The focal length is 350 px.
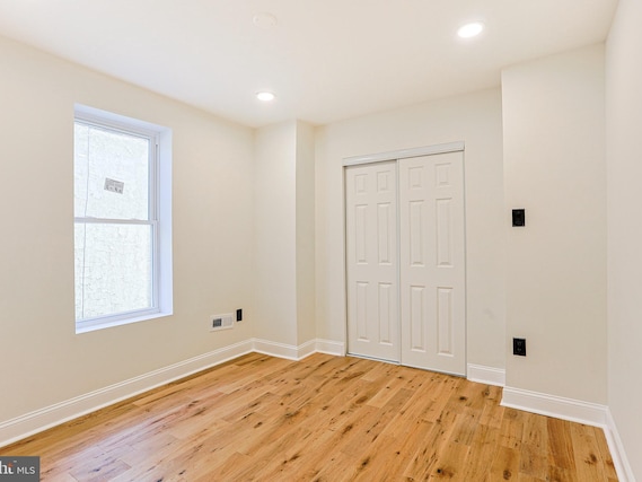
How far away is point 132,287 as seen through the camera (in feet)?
9.83

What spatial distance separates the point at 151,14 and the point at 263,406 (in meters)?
2.63

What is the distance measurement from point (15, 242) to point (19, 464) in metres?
1.28

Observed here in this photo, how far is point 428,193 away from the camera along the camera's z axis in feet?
10.6

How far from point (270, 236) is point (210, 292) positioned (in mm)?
861

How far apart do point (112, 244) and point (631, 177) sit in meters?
3.44

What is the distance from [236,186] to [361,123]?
4.88 feet

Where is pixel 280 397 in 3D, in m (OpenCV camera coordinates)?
(-0.32, 1.23, 2.71)

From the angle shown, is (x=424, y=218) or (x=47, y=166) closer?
(x=47, y=166)

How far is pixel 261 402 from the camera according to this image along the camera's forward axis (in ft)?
8.66

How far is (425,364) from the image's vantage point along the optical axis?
326 centimetres

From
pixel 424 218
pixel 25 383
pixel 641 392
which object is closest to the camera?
pixel 641 392

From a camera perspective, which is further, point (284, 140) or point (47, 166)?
point (284, 140)

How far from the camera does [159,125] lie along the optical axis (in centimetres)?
303

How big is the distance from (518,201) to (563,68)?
3.04ft

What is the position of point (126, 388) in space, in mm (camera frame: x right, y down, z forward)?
(-1543, 1176, 2760)

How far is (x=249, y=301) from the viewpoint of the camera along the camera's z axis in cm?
390

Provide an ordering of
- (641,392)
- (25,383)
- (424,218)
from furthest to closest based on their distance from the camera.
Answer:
(424,218) → (25,383) → (641,392)

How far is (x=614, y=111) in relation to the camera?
1993 mm

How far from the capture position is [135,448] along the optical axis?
2.06 metres

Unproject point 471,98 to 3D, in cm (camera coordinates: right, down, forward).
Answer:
(130, -123, 300)

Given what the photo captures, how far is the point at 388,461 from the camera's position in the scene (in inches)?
75.4

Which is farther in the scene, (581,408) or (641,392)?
(581,408)
